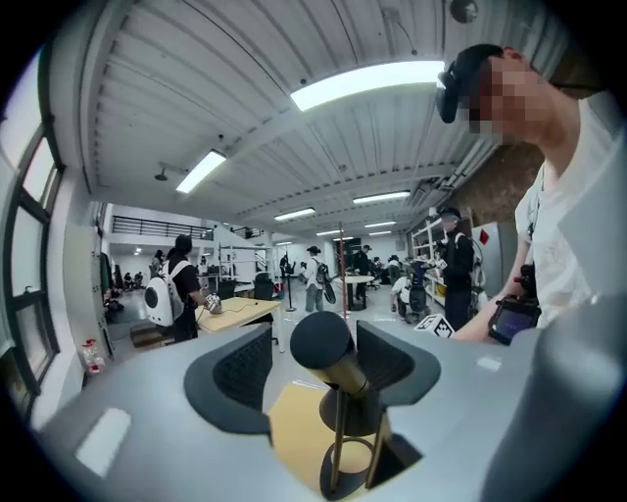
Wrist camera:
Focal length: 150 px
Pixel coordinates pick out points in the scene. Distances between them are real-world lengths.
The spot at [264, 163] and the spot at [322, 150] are 3 feet apart.
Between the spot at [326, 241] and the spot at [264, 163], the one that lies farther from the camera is the spot at [326, 241].
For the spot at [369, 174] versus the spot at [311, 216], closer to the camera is the spot at [369, 174].
